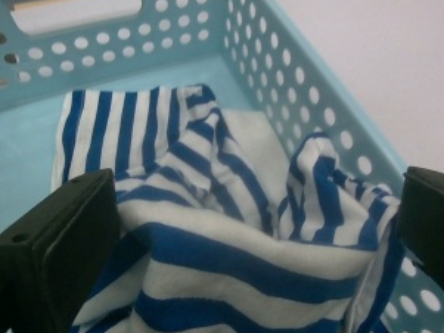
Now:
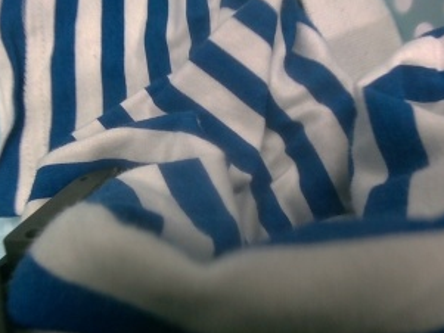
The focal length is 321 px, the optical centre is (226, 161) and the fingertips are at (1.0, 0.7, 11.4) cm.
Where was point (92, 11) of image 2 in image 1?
[114, 129]
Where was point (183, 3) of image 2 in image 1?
[165, 127]
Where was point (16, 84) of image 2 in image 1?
[66, 166]
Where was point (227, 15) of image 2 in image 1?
[188, 132]
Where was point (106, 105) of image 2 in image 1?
[117, 172]
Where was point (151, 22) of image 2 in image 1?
[146, 136]
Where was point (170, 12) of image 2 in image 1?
[158, 131]
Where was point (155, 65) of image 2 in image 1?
[145, 158]
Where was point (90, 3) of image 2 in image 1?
[113, 125]
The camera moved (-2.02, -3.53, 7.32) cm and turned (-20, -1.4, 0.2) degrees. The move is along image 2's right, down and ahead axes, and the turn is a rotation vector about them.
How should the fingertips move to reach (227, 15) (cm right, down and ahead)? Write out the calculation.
Same point in image 1: (188, 132)
Lens distortion: small
With the camera's turn undone = (188, 132) rotated by (20, 1.4, -0.2) degrees = (192, 11)
Shift in x = 192 − 227 = -35 px
Pixels from centre = 192 − 226 = -34 px
Depth = (focal length × move right − pixels from centre × move ahead) ÷ shift = (321 × (-2.02) − (-34) × 7.32) ÷ (-35) = (-648.42 − (-248.88)) ÷ (-35) = -399.54 ÷ (-35) = 11.4 cm
Right of the camera = (x − centre x) × depth ÷ focal length = (227 − 226) × 11.4 ÷ 321 = 0.0 cm
Down from the camera = (y − centre y) × depth ÷ focal length = (15 − 161) × 11.4 ÷ 321 = -5.2 cm
From the fingertips = (right, down, depth) − fingertips = (0.0, -5.2, 11.4) − (1.0, 0.7, 11.4) = (-1.0, -5.9, 0.0) cm
Between the fingers? no
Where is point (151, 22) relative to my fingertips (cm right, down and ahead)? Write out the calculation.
Same point in image 1: (146, 136)
Lens distortion: small
With the camera's turn undone = (146, 136) rotated by (20, 1.4, -0.2) degrees = (147, 16)
Shift in y = 16 − 22 = -6 px, too small to triangulate
Estimated depth ≈ 11.6 cm
Right of the camera = (x − centre x) × depth ÷ focal length = (151 − 226) × 11.6 ÷ 321 = -2.7 cm
Down from the camera = (y − centre y) × depth ÷ focal length = (22 − 161) × 11.6 ÷ 321 = -5.0 cm
From the fingertips = (right, down, depth) − fingertips = (-2.7, -5.0, 11.6) − (1.0, 0.7, 11.4) = (-3.7, -5.7, 0.2) cm
Between the fingers? no
